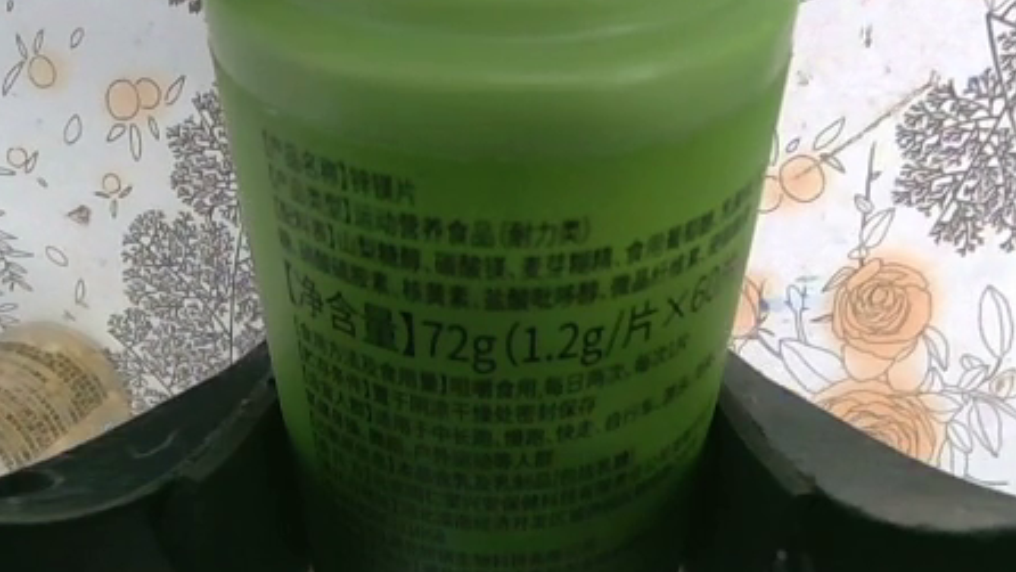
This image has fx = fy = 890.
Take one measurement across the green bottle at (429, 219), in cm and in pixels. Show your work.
Actual size ≈ 4.3 cm
Edges: (247, 219), (752, 219)
Size in the image = 752 - 247 = 505 px
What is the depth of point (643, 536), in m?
0.092
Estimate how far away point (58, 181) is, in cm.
25.2
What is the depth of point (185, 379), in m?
0.265
